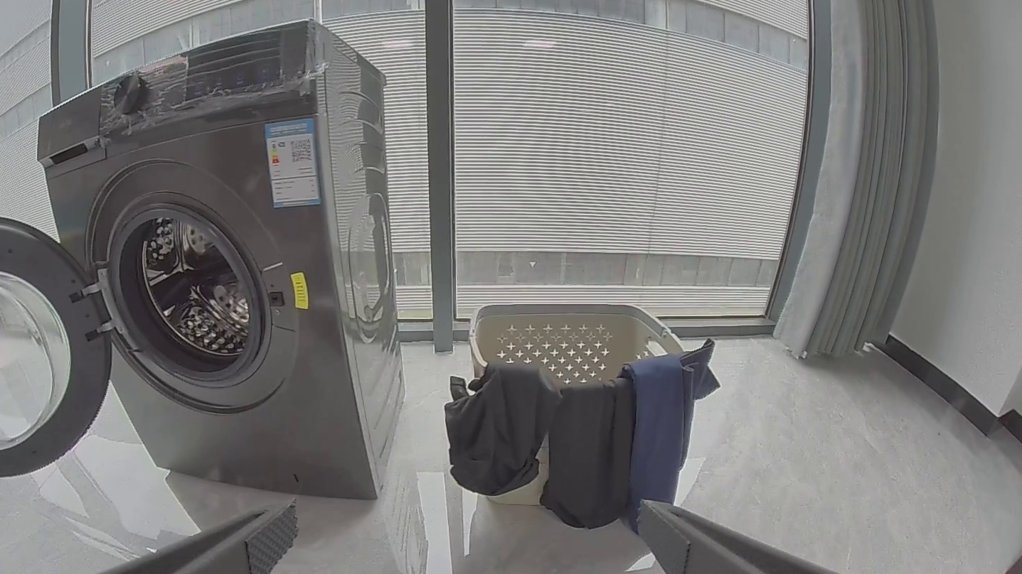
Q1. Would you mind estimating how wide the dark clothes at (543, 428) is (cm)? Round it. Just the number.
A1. 16

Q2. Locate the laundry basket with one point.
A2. (572, 344)

